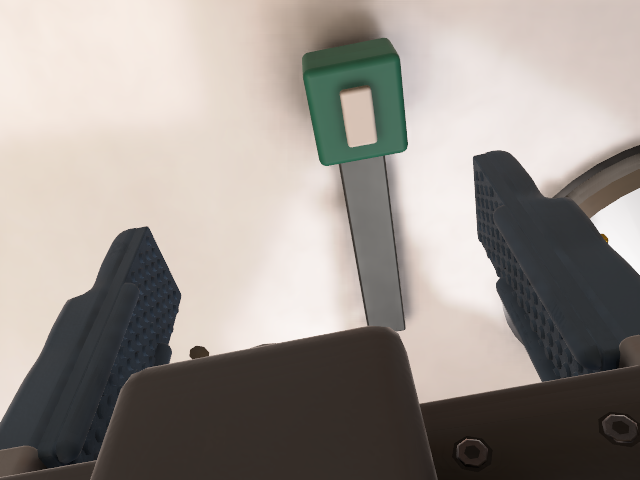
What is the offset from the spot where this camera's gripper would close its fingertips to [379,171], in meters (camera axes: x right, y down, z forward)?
(0.039, -0.041, 0.180)

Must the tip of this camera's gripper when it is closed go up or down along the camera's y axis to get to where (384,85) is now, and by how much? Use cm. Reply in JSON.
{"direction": "up", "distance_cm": 7.6}

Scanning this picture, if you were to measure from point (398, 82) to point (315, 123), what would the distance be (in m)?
0.047

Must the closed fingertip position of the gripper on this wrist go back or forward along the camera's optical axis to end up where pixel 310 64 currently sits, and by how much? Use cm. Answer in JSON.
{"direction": "forward", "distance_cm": 11.3}

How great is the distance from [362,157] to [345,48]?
5.9cm

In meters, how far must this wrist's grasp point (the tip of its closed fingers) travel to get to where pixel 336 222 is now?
0.219

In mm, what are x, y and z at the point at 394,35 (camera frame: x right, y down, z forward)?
(43, -119, 306)

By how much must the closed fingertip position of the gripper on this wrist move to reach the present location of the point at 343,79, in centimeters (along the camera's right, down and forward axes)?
(1.3, -7.8, 10.8)

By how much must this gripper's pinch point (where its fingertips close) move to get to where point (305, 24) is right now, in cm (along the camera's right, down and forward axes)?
(-0.7, -12.0, 14.2)

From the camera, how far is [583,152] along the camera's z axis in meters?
0.354

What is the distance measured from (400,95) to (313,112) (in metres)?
0.046

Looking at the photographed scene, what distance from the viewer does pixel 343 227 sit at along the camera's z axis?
38.0 centimetres

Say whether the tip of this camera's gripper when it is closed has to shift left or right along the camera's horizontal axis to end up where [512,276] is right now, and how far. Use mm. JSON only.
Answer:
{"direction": "right", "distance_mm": 49}

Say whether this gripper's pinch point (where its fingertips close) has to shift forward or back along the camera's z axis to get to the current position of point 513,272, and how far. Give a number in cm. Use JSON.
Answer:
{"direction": "back", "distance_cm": 3.3}

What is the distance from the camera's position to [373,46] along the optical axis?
278mm

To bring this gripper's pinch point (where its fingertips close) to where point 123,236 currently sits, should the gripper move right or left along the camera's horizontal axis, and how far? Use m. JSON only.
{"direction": "left", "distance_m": 0.055}

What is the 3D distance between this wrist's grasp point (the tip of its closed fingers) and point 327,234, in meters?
0.224

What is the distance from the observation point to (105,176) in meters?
0.349

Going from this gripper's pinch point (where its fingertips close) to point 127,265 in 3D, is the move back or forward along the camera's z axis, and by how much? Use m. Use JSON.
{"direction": "back", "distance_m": 0.020}

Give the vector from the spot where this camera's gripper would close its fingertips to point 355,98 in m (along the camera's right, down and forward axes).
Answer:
(0.019, -0.068, 0.107)
